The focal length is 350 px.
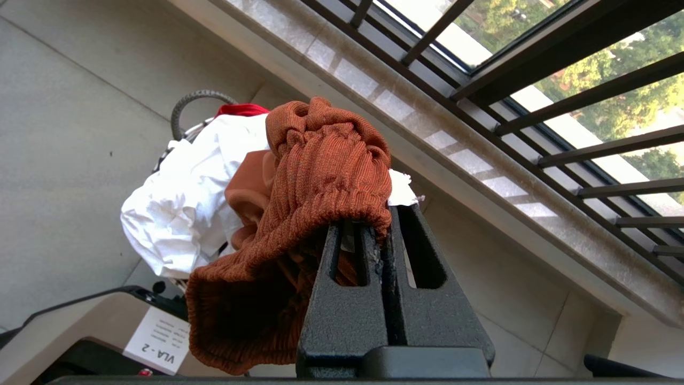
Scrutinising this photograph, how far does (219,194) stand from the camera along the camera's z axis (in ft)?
1.73

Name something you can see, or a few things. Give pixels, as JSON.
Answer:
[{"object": "rust-brown ribbed shorts", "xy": [316, 176]}, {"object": "crumpled white cloth", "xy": [177, 203]}]

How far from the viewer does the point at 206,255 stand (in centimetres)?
57.0
